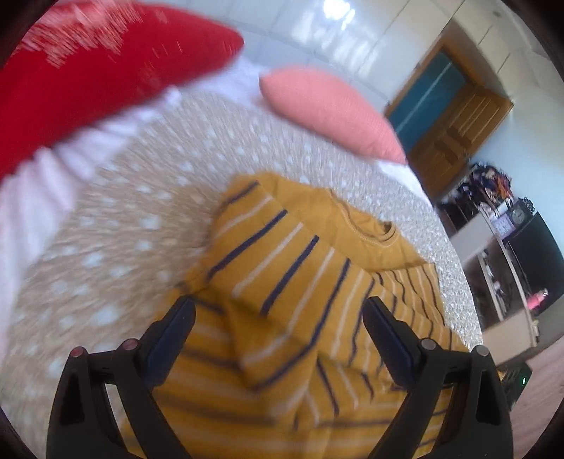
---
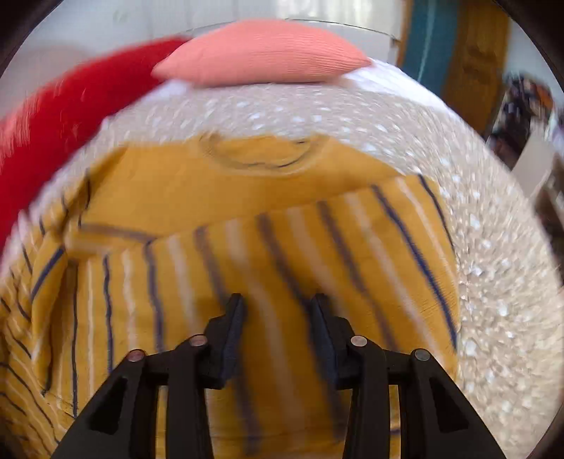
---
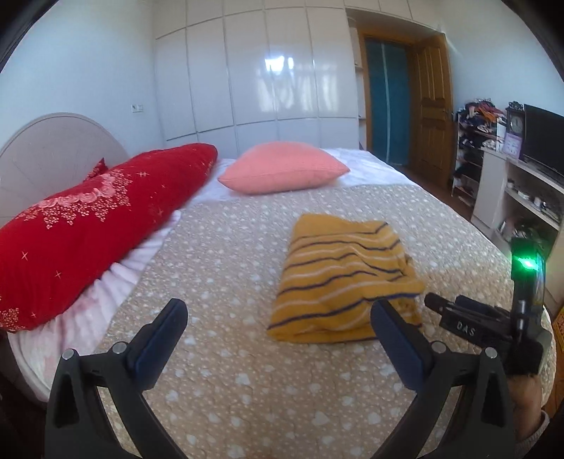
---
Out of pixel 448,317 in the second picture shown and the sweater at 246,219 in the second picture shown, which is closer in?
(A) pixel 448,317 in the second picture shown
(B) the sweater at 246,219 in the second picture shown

A

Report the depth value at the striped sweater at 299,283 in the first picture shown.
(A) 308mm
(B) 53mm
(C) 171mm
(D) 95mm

C

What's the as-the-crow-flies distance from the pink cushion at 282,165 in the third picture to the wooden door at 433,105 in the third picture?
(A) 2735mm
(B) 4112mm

A

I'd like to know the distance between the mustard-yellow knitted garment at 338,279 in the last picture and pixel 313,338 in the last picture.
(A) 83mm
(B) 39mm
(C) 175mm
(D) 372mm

A

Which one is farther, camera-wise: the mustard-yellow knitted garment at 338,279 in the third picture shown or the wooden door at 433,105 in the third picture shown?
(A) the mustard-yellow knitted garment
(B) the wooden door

B

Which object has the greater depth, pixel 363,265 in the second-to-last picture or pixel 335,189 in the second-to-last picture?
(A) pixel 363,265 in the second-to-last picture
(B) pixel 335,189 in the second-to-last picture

B

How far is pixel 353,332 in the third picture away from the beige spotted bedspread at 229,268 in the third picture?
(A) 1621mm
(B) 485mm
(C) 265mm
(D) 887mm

C

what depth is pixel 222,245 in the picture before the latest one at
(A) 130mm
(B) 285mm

A

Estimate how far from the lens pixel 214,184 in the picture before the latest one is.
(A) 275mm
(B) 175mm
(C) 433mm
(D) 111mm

B

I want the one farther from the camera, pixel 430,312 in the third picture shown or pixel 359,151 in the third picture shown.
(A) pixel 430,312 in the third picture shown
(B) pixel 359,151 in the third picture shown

B

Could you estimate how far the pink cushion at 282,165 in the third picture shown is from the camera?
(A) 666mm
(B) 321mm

A

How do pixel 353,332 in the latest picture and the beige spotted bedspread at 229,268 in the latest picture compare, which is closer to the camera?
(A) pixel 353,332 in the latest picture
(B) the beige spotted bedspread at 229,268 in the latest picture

A

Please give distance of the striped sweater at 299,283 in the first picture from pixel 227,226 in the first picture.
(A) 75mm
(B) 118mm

A

